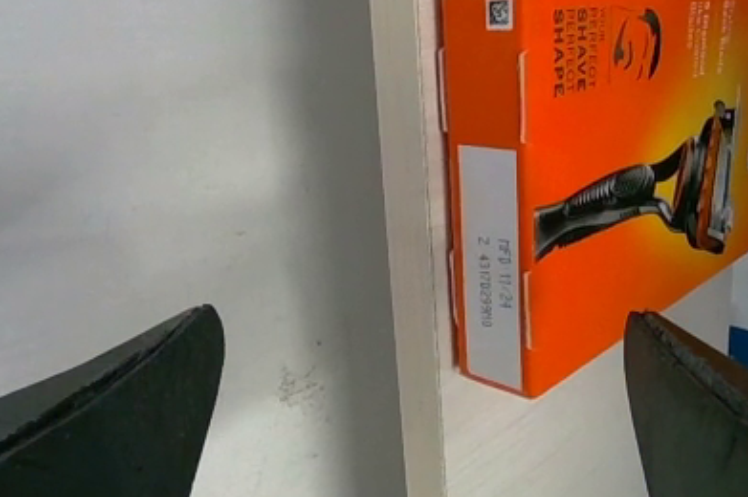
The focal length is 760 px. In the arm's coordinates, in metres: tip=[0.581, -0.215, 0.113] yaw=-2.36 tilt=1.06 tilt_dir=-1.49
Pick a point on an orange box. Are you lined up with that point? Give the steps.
Orange box: pixel (622, 151)
Where the gripper would land if lowered vertically: (187, 262)
Offset right in the image ≈ 0.076 m
Offset up in the image ≈ 0.032 m
Image right, in the arm's axes = (cos(yaw), sin(yaw)) = (cos(-2.36), sin(-2.36)) = (-0.710, -0.704)
Image up, in the arm's axes = (-sin(yaw), cos(yaw)) = (0.704, -0.710)
Move = offset right * image right + offset up * image up = 0.076 * (-0.710, -0.704) + 0.032 * (0.704, -0.710) = (-0.031, -0.076) m
Target = tip + move = (0.581, -0.215) + (-0.031, -0.076) = (0.550, -0.291) m
Length of the move = sqrt((-0.031)^2 + (-0.076)^2) = 0.082 m
Lined up (within 0.02 m)? 0.082 >= 0.02, so no
